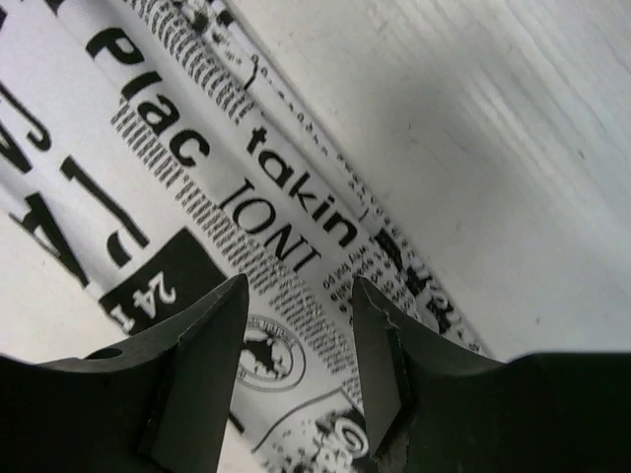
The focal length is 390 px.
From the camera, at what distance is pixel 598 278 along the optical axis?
14.5 cm

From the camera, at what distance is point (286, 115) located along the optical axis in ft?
0.501

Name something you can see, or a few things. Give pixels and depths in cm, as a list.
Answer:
- cloth (198, 197): 17.9 cm

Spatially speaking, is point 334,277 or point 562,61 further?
point 334,277

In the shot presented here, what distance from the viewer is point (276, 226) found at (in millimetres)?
174

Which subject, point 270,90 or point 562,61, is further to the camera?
point 270,90

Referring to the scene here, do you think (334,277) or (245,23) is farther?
(334,277)

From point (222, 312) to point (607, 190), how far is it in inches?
5.33

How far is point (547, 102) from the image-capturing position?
0.127 meters

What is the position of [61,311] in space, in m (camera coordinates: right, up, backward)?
(-0.159, -0.043, -0.239)

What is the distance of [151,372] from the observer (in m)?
0.061

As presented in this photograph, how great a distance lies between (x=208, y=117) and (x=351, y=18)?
6.9 cm

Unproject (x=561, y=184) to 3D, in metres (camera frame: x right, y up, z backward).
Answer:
(0.087, 0.020, -0.136)

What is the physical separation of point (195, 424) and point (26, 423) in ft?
0.163

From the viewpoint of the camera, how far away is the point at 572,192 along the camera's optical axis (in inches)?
5.35

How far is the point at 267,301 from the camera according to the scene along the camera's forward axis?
0.191 meters

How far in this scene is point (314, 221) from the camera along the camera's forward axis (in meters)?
0.168

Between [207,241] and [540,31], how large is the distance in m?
0.155
